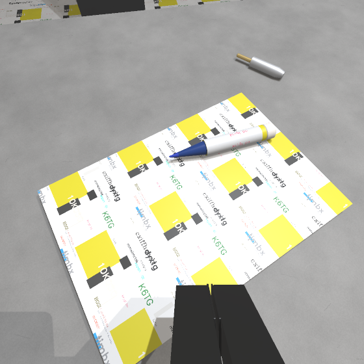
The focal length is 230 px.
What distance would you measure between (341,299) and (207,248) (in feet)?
0.314

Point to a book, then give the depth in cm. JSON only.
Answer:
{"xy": [180, 222], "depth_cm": 16.8}

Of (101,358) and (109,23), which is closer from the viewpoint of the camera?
(101,358)

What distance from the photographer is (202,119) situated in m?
0.210

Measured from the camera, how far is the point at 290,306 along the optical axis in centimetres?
15.5

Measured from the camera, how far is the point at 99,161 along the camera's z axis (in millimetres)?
189

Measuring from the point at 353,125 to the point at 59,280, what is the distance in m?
0.283

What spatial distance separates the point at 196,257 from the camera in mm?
157

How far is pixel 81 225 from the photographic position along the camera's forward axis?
166 mm

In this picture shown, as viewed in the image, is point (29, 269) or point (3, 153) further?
point (3, 153)

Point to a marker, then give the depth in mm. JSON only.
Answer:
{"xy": [229, 141], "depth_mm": 185}

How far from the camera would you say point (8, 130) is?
21.6 cm

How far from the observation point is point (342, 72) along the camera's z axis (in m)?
0.256

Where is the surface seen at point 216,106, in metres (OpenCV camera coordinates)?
(0.032, -0.070, 0.217)

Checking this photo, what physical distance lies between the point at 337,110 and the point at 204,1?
6.143 ft

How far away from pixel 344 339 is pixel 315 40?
0.304 m

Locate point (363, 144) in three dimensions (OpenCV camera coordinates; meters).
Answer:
(0.165, -0.035, 0.214)

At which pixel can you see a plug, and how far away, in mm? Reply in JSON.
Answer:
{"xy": [263, 66], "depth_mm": 246}

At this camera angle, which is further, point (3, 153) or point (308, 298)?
point (3, 153)

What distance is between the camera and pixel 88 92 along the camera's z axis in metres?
0.238
